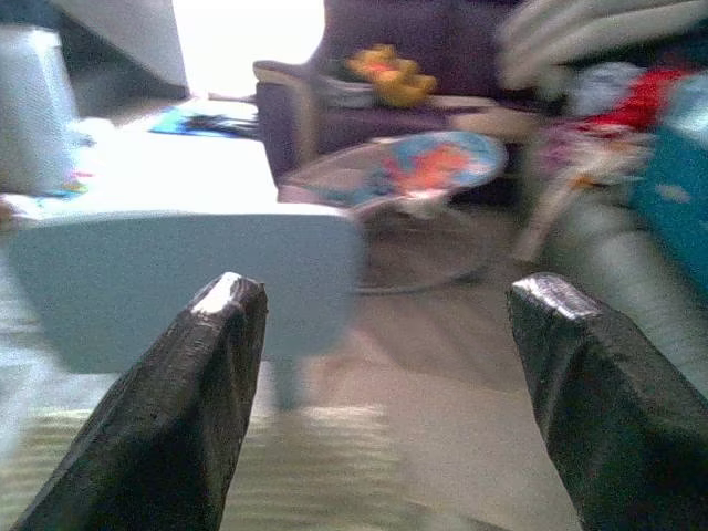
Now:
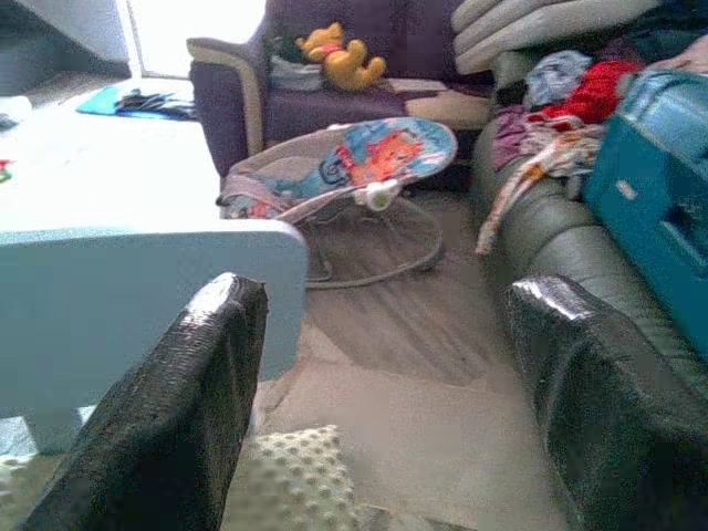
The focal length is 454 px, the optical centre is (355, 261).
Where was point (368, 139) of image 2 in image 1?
[417, 153]
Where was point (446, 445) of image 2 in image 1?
[487, 448]
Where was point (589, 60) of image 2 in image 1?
[640, 70]
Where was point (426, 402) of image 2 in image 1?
[468, 405]
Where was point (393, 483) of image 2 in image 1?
[433, 481]
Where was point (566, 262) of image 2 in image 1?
[612, 267]
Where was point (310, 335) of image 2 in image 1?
[354, 338]
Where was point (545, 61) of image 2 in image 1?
[596, 73]
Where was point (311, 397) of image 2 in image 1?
[355, 395]
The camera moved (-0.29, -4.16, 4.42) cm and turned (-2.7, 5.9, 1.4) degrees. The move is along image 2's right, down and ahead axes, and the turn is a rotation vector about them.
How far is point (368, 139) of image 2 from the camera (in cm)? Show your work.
In image 1: (417, 153)
Lens distortion: small
With the camera's turn undone = (417, 153) rotated by (2.7, -5.9, -1.4) degrees = (367, 130)
Parallax in y = 130 − 139 = -9 px, too small to triangulate
Depth by eye ≈ 138.2 cm
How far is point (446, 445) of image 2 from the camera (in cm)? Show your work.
In image 1: (487, 448)
Lens distortion: small
With the camera's turn undone = (487, 448) rotated by (2.7, -5.9, -1.4) degrees = (440, 417)
Parallax in y = 417 − 445 = -28 px
Pixels from centre = 417 − 261 = 156 px
Depth = (focal length × move down − pixels from centre × move ahead) ÷ parallax = (454 × (-4.16) − 156 × 4.42) ÷ (-28) = (-1888.64 − 689.52) ÷ (-28) = -2578.16 ÷ (-28) = 92.1 cm
